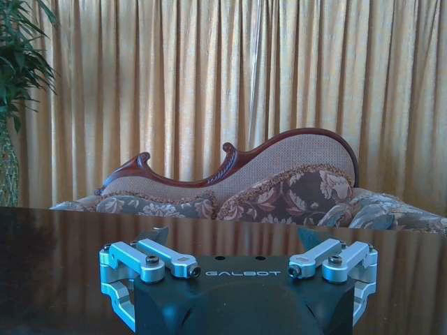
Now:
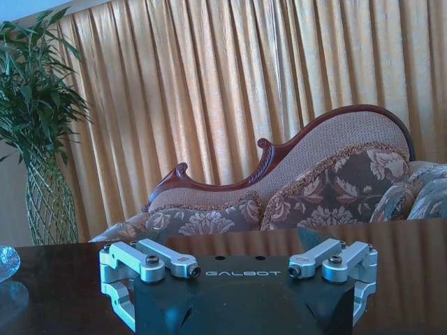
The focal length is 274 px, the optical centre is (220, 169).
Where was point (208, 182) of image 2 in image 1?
[167, 176]
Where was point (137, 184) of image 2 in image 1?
[92, 166]
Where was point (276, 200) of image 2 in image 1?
[231, 203]
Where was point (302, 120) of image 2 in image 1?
[268, 133]
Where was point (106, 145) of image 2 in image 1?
[66, 120]
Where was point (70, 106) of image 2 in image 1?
[33, 71]
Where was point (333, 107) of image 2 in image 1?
[297, 126]
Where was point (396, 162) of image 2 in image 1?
[342, 186]
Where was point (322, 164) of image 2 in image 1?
[279, 176]
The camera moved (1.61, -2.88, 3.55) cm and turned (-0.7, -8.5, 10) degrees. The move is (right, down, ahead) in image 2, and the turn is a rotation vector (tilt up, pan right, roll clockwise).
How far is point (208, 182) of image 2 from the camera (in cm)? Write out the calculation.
Match in image 1: (167, 176)
Lens distortion: small
Without the rotation = (167, 176) rotated by (0.7, 8.5, -10) degrees = (210, 178)
Disparity in y = 178 - 182 = -4 px, too small to triangulate
Estimated depth ~ 233.5 cm
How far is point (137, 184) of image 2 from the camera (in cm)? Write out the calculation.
Match in image 1: (92, 166)
Lens distortion: small
Without the rotation = (92, 166) rotated by (0.7, 8.5, -10) degrees = (140, 181)
Disparity in x = 140 - 137 = 3 px, too small to triangulate
Estimated depth ~ 254.3 cm
